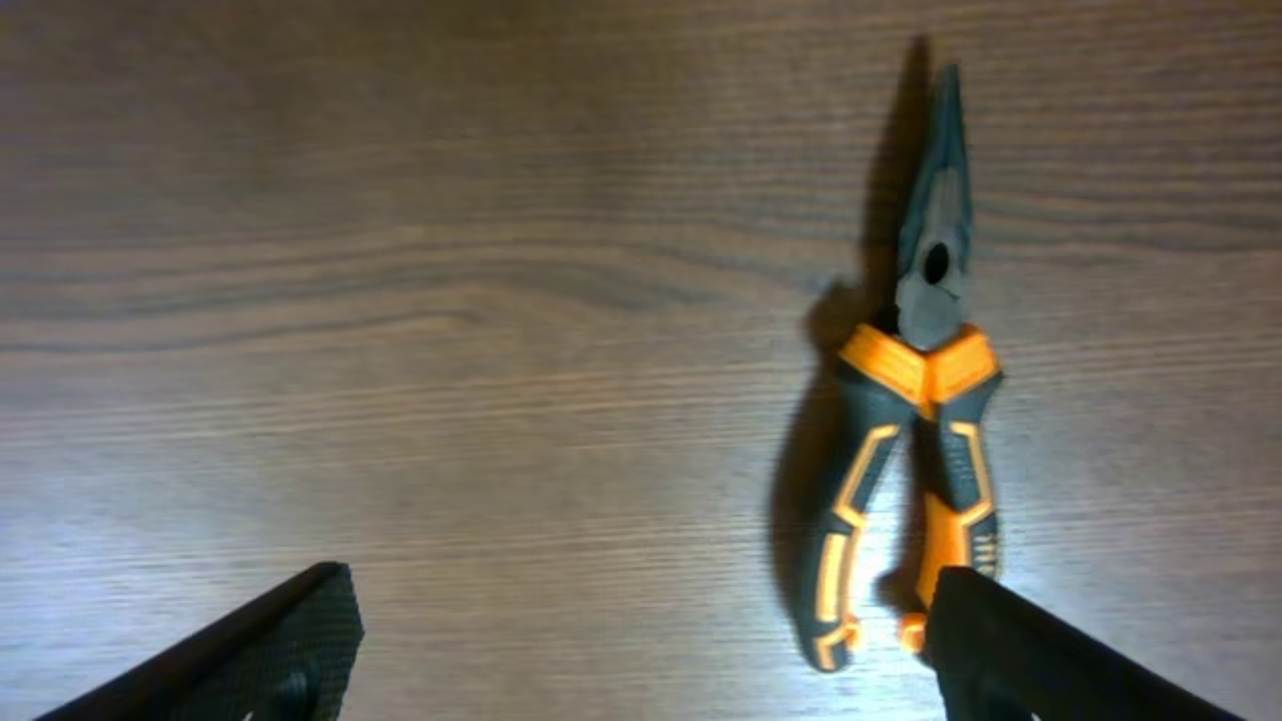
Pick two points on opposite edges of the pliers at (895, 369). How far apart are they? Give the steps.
Physical size ≈ 3.9 cm
Edges: (840, 360), (996, 387)
Apparent size = √((996 - 840)² + (387 - 360)²) = 158 px
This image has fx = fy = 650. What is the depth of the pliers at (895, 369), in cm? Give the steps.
Distance from the camera = focal length · physical size / apparent size = 650 · 3.9 / 158 = 16.0 cm
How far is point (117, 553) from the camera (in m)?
0.201
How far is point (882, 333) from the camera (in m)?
0.164
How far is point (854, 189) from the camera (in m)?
0.169
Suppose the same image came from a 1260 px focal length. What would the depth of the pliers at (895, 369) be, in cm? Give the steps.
Distance from the camera = focal length · physical size / apparent size = 1260 · 3.9 / 158 = 31.1 cm
